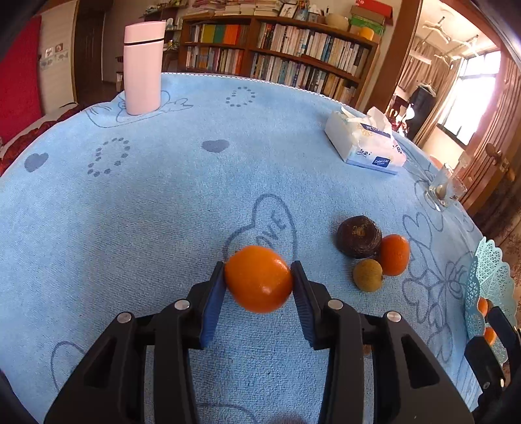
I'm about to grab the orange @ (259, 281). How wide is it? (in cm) My estimate is 3.5 cm.
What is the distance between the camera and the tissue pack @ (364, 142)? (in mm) It's 240 mm away.
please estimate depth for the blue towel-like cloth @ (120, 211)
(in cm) Looks like 14.0 cm.
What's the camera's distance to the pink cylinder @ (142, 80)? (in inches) Roughly 8.5 in.
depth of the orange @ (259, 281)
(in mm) It's about 100 mm away.
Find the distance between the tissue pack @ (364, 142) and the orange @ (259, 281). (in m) Around 0.246 m, point to point.
